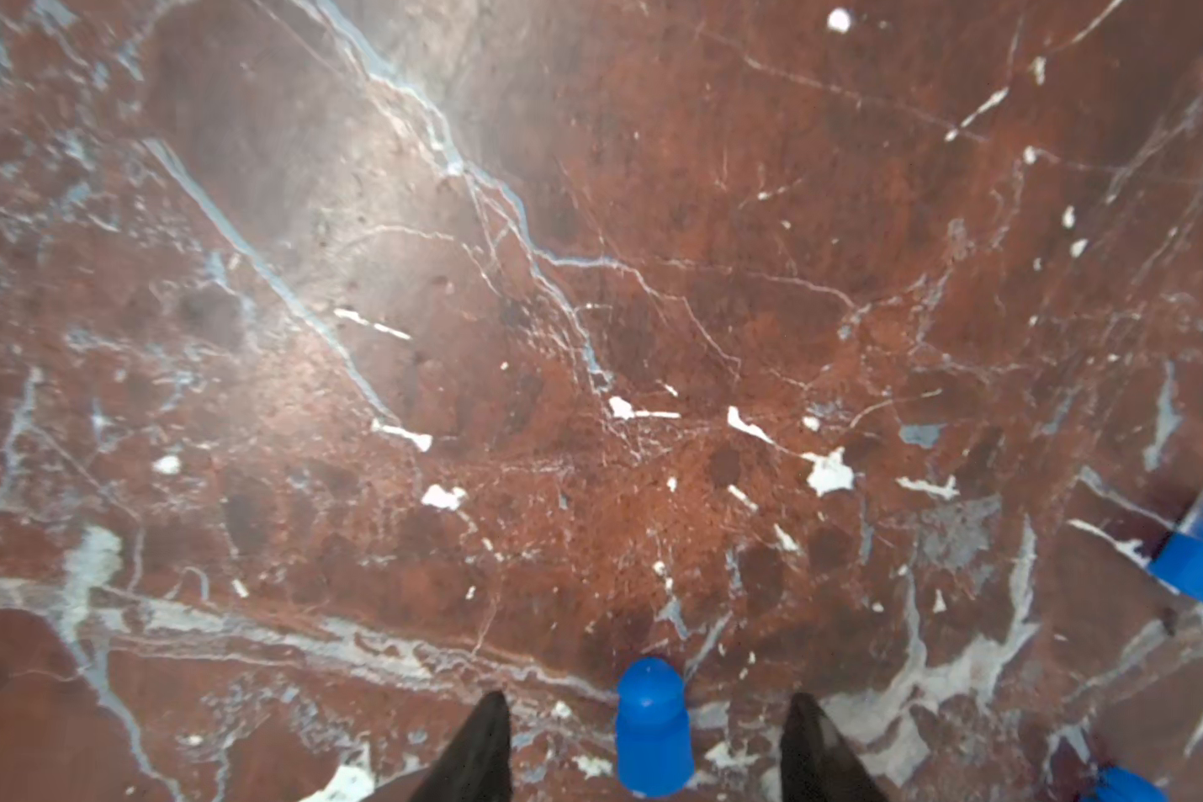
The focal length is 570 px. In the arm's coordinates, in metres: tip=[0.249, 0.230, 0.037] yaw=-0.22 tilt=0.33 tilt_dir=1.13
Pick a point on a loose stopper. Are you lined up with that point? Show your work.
Loose stopper: pixel (651, 736)
Spot straight below the gripper: (635, 619)
Offset right in the picture ≈ 0.003 m
Offset up in the picture ≈ -0.019 m
Picture right, in the arm's axes = (cos(yaw), sin(yaw)) = (cos(-0.22), sin(-0.22)) = (0.976, -0.218)
Picture up, in the arm's axes = (-sin(yaw), cos(yaw)) = (0.218, 0.976)
Move = offset right * picture right + offset up * picture up = 0.003 * (0.976, -0.218) + (-0.019) * (0.218, 0.976) = (-0.001, -0.019) m
New position = tip + move = (0.249, 0.230) + (-0.001, -0.019) = (0.248, 0.211) m
Distance to move = sqrt((-0.001)^2 + (-0.019)^2) = 0.019 m
Lined up (within 0.02 m)? 0.019 < 0.02, so yes
